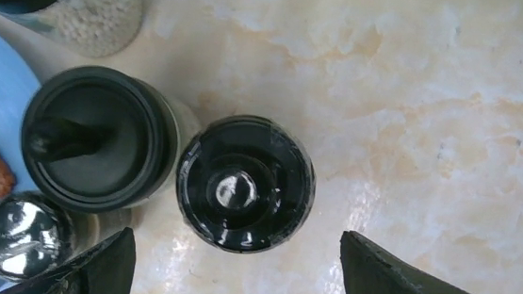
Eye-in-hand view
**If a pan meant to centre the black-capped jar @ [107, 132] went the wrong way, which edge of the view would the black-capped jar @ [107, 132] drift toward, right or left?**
Left.

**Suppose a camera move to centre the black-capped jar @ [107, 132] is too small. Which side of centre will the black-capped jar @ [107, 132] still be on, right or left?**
Left.

